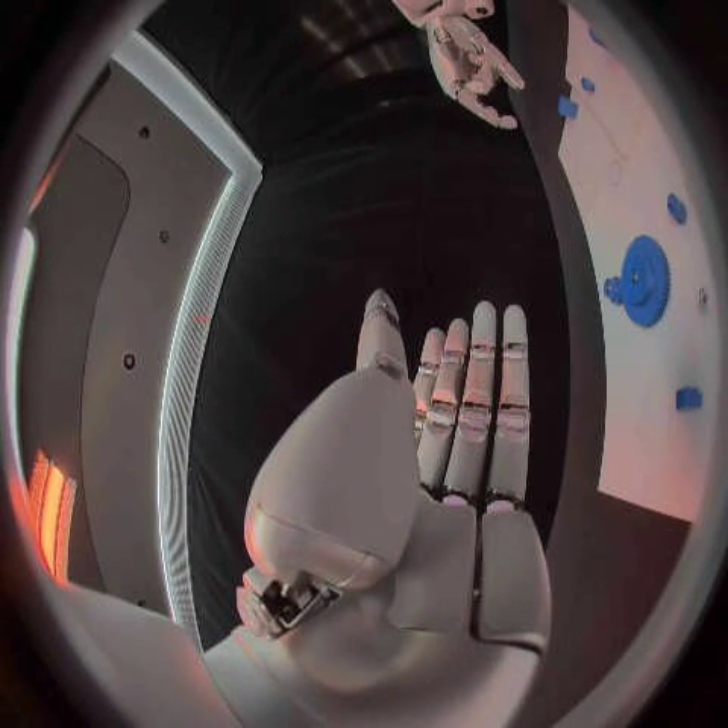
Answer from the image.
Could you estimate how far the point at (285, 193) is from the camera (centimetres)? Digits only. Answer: 107.5
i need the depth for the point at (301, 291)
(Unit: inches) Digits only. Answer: 32.4
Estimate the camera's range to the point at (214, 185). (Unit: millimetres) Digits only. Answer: 1086
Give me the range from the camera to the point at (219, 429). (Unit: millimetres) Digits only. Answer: 862
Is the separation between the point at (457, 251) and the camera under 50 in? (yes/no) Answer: yes
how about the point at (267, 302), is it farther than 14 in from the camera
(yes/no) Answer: yes
